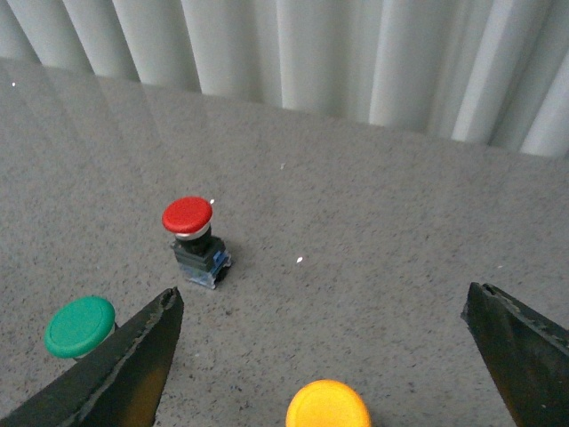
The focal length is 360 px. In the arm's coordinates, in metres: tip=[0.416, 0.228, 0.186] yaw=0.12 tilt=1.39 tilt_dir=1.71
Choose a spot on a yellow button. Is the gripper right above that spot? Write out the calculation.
Yellow button: at (324, 404)
Going straight down, the gripper lands at: (317, 417)
Offset right in the image ≈ 0.004 m
Offset up in the image ≈ 0.006 m
Image right, in the arm's axes = (cos(yaw), sin(yaw)) = (cos(0.12), sin(0.12)) = (0.993, 0.120)
Image up, in the arm's axes = (-sin(yaw), cos(yaw)) = (-0.120, 0.993)
Move = offset right * image right + offset up * image up = 0.004 * (0.993, 0.120) + 0.006 * (-0.120, 0.993) = (0.003, 0.006) m
New position = tip + move = (0.416, 0.228) + (0.003, 0.006) = (0.419, 0.234) m
Distance to move = sqrt(0.003^2 + 0.006^2) = 0.007 m
Lined up (within 0.02 m)? 0.007 < 0.02, so yes
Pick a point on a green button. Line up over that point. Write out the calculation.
Green button: at (80, 326)
Going straight down, the gripper lands at: (317, 417)
Offset right in the image ≈ -0.128 m
Offset up in the image ≈ 0.047 m
Image right, in the arm's axes = (cos(yaw), sin(yaw)) = (cos(0.12), sin(0.12)) = (0.993, 0.120)
Image up, in the arm's axes = (-sin(yaw), cos(yaw)) = (-0.120, 0.993)
Move = offset right * image right + offset up * image up = -0.128 * (0.993, 0.120) + 0.047 * (-0.120, 0.993) = (-0.133, 0.031) m
New position = tip + move = (0.416, 0.228) + (-0.133, 0.031) = (0.283, 0.259) m
Distance to move = sqrt((-0.133)^2 + 0.031^2) = 0.137 m
Lined up already (within 0.02 m)? 0.137 >= 0.02, so no
